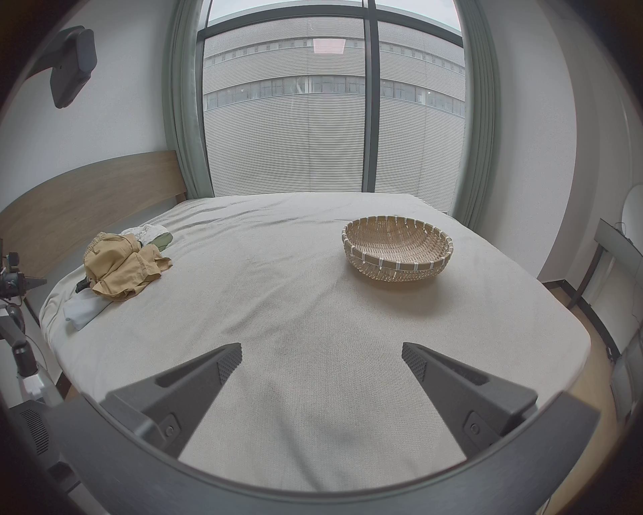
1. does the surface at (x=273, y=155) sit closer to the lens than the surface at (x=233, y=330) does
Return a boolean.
false
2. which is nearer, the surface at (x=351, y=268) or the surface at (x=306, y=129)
surface at (x=351, y=268)
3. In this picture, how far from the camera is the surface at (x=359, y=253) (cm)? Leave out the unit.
33
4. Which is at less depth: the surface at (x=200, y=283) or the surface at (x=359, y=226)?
surface at (x=200, y=283)
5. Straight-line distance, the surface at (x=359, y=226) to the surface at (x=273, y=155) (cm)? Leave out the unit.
120
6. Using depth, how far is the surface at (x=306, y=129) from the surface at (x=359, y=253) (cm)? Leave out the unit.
133
